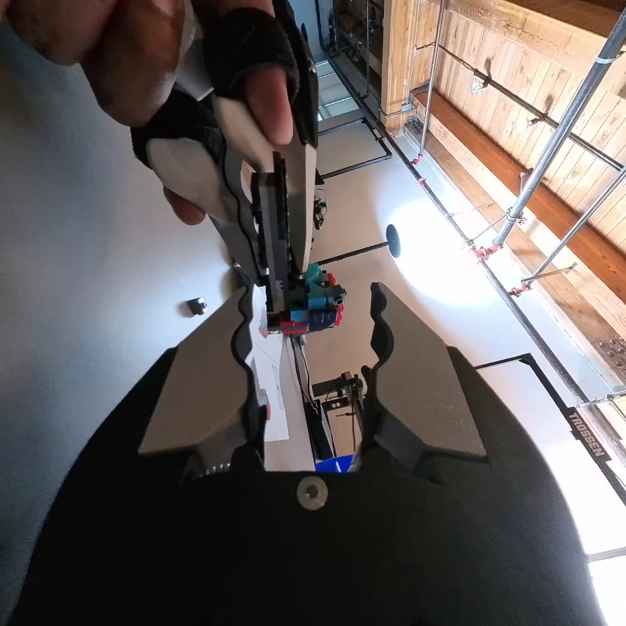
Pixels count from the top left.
Operator: Estimate how far from the lens point (x=2, y=540) is. (Unit: cm) Round it.
Robot: 6 centimetres.
Operator: From where the camera stands, is point (x=208, y=320) or point (x=570, y=577) closer?
Robot: Point (x=570, y=577).
Operator: From the camera, how far is point (x=570, y=265)? (Unit: cm) Round it.
Robot: 242 centimetres.
Operator: Point (x=374, y=492) or point (x=543, y=27), which one's closer?
Robot: Point (x=374, y=492).
Operator: Depth of point (x=435, y=301) from the viewer? (Unit: cm) Round it.
Robot: 303 centimetres.
